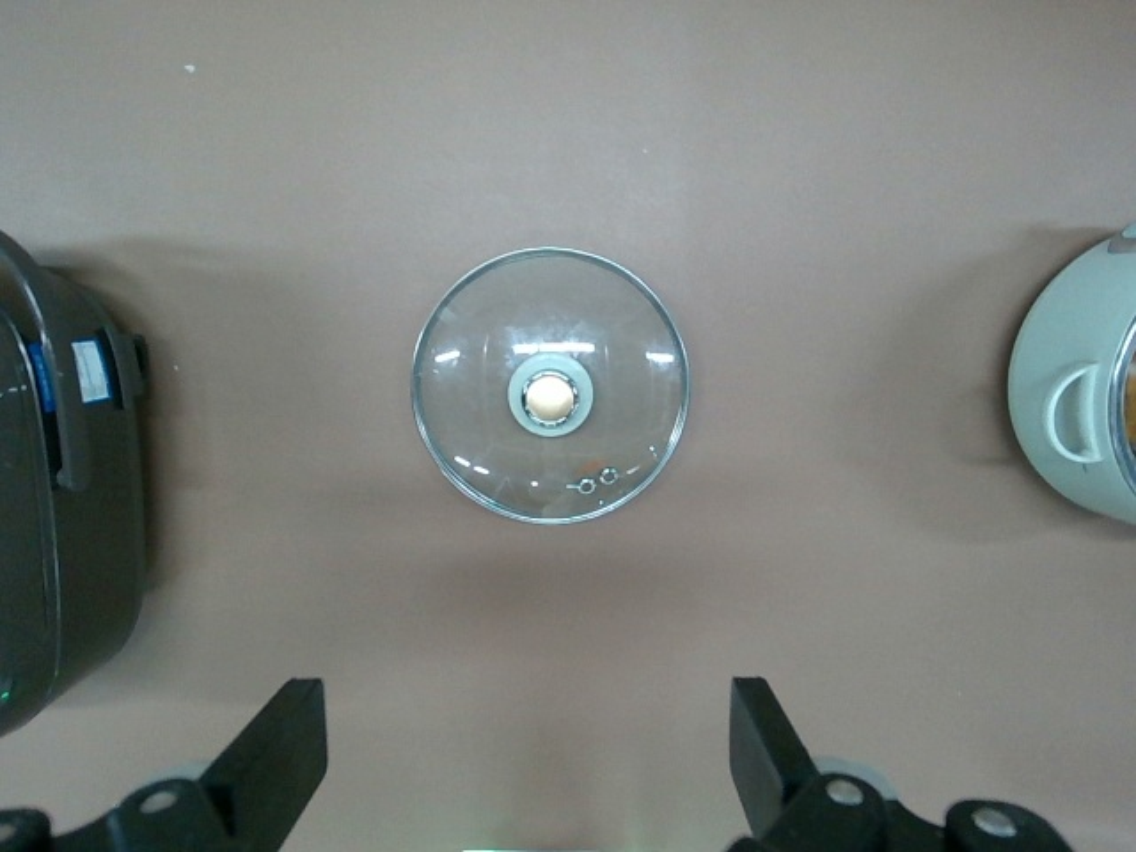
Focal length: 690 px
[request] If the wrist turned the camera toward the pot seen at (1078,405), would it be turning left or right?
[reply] right
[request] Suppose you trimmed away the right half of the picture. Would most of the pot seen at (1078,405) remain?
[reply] no
